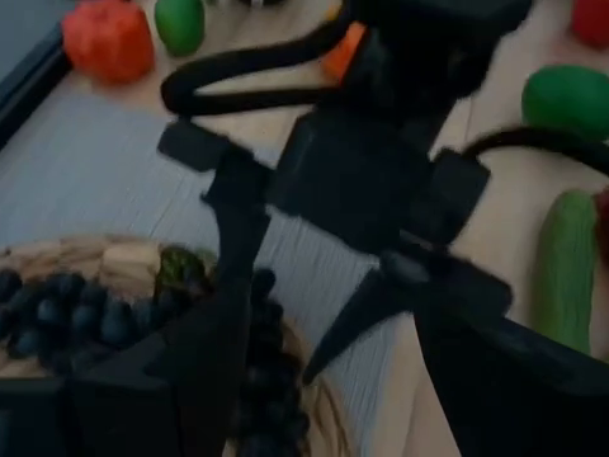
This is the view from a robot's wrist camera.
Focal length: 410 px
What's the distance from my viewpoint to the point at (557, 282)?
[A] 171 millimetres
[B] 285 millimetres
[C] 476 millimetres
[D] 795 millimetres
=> B
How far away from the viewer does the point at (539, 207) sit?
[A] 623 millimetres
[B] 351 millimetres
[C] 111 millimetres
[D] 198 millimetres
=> B
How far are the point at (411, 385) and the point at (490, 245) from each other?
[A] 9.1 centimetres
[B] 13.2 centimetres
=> B
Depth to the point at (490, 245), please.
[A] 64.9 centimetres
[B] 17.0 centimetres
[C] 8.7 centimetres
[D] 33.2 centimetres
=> D
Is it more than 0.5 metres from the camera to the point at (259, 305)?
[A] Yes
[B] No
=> B
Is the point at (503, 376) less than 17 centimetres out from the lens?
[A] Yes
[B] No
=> A
